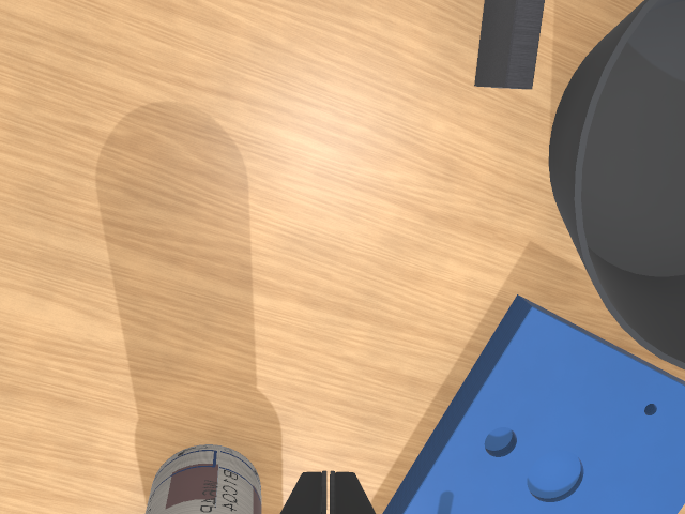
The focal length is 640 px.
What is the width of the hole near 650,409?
0.8 cm.

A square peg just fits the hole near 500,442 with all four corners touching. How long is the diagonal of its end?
2.1 cm.

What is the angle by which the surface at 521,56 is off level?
0°.

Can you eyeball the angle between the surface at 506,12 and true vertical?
0°.

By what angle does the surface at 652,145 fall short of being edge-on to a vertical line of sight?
90°.

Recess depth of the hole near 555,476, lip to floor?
0.4 cm.

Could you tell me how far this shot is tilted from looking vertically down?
18°.

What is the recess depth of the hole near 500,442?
0.7 cm.

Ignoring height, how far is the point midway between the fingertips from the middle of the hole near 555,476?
22.5 cm.

